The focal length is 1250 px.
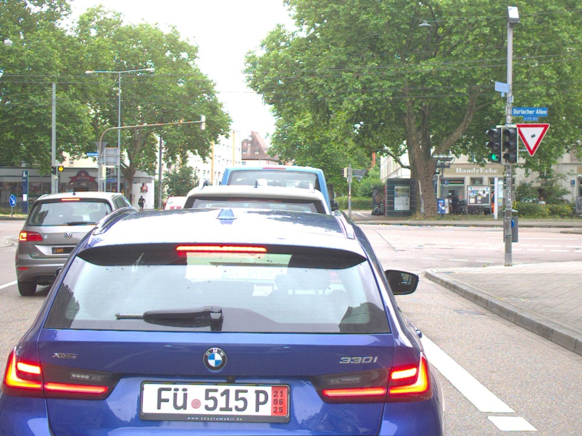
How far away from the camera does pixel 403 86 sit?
6909 cm

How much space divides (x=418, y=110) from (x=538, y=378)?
6583cm

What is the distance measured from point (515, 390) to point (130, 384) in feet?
20.6

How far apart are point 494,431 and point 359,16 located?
203ft

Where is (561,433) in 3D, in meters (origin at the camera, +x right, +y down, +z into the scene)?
(1.78, 1.41, 8.20)

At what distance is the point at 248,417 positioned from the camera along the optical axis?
14.4 feet

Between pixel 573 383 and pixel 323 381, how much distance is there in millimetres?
6668

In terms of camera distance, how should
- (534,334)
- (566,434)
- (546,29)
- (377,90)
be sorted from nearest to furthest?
(566,434) → (534,334) → (546,29) → (377,90)

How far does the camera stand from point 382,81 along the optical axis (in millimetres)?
68531

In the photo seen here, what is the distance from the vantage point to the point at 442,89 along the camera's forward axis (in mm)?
69308

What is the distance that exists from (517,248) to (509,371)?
24511mm

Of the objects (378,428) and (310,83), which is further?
(310,83)

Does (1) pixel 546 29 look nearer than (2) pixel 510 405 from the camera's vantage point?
No

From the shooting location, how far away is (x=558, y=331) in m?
13.9

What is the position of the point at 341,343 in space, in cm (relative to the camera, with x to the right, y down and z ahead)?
(17, 43, 427)

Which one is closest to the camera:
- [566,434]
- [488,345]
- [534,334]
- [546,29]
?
[566,434]

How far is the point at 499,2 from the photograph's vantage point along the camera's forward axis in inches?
2608

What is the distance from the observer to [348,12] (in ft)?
232

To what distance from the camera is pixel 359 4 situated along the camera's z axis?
69.0 metres

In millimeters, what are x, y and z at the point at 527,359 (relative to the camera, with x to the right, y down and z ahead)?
(2293, 1357, 12064)

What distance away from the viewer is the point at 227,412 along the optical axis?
440 cm

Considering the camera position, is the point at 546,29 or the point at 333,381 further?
the point at 546,29

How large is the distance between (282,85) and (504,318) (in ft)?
185
